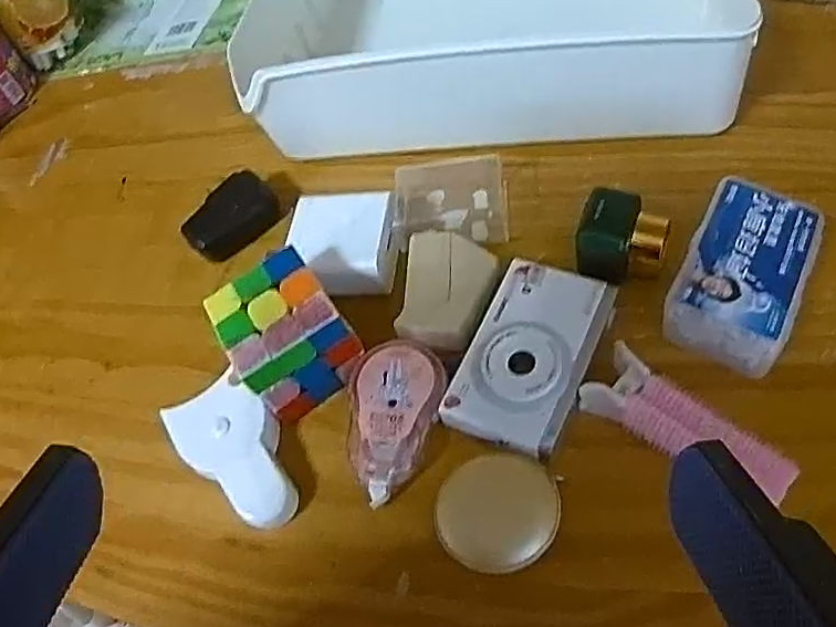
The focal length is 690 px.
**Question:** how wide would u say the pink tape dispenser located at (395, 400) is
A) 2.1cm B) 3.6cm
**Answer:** B)

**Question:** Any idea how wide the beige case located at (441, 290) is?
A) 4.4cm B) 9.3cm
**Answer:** A)

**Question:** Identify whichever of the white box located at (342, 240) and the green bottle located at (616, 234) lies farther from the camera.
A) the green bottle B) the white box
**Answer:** B)

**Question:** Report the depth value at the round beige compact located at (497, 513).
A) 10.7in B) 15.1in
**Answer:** A)

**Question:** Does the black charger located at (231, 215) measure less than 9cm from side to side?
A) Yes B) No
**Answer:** A)

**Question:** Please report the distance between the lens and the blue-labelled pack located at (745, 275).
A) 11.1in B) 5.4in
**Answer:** A)

